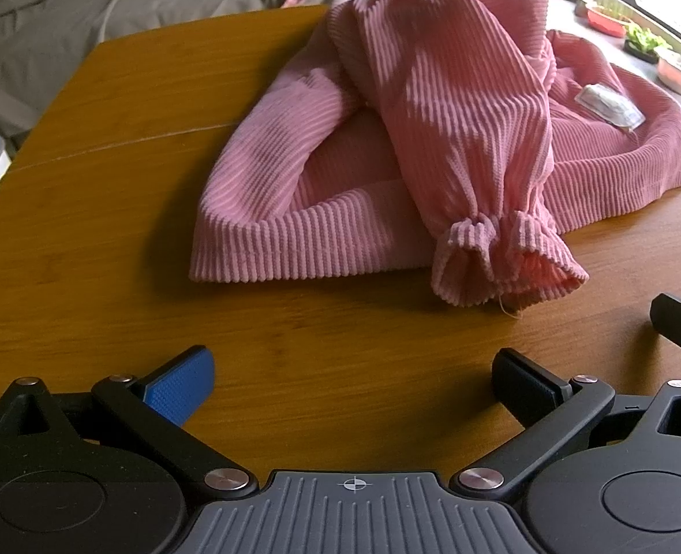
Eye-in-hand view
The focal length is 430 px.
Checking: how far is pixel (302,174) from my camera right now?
It's 20.9 centimeters away.
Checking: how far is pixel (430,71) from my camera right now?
It's 20.1 centimeters away.
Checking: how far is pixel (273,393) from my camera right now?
It's 15.2 centimeters away.
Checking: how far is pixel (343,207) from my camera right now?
It's 17.1 centimeters away.
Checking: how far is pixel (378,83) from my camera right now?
It's 21.9 centimeters away.
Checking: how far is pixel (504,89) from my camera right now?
It's 17.8 centimeters away.
